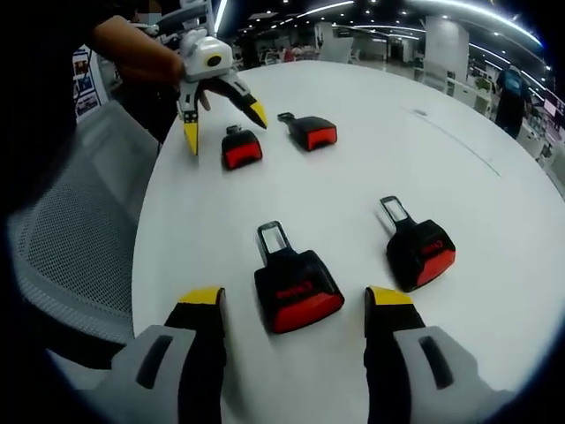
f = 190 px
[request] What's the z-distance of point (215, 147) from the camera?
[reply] 12 inches.
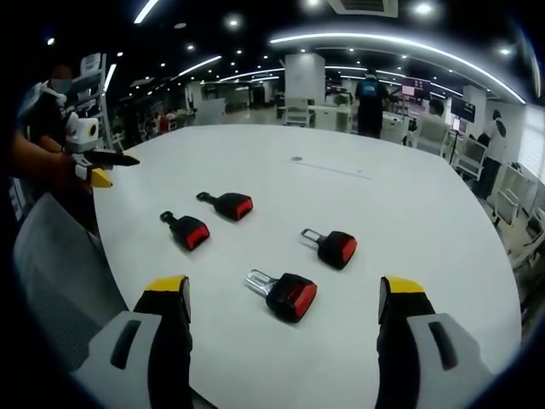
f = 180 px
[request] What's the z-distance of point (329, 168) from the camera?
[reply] 21 inches.
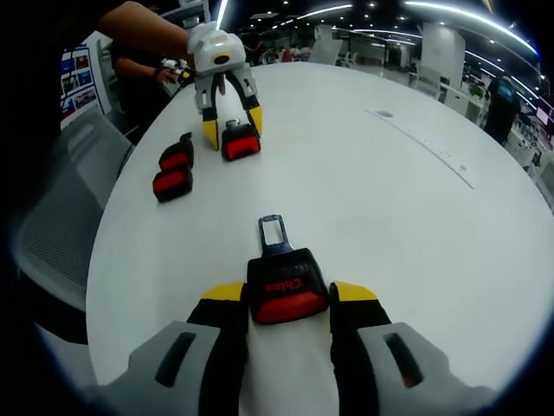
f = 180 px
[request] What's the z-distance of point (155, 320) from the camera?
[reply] 4 inches.
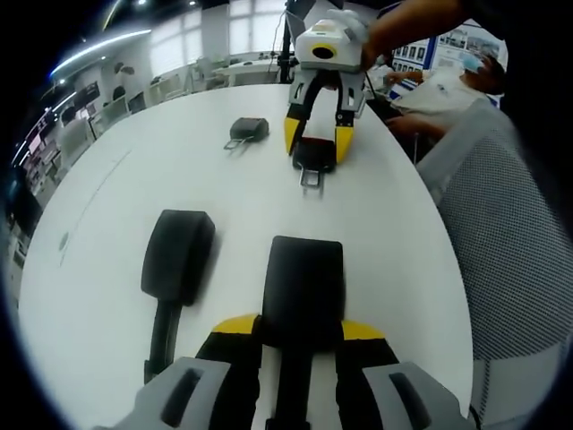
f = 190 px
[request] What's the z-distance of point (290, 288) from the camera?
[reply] 4 inches.
